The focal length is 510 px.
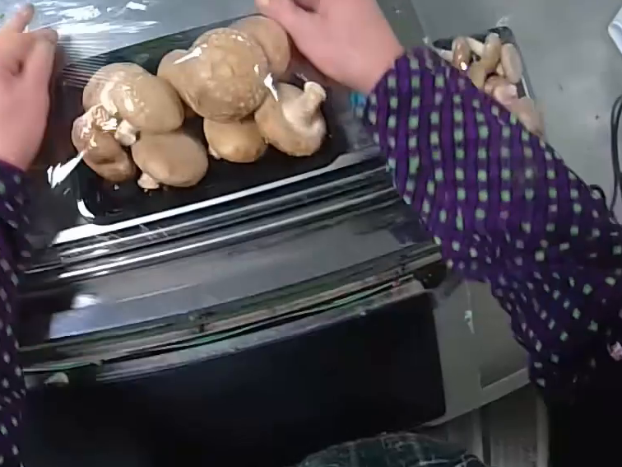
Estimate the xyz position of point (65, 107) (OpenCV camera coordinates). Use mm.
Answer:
(-178, -90, 329)

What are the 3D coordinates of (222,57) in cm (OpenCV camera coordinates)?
(-5.4, -11.1, 30.4)

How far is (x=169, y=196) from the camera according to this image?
13.65 inches

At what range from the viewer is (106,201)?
34.0 cm

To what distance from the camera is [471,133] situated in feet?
1.041

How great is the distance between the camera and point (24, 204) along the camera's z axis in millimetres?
285

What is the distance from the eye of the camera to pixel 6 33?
0.293 metres

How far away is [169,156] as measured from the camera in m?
0.321

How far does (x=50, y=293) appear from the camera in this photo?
344mm

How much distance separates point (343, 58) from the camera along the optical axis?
334mm

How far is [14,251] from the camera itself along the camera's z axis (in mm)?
296
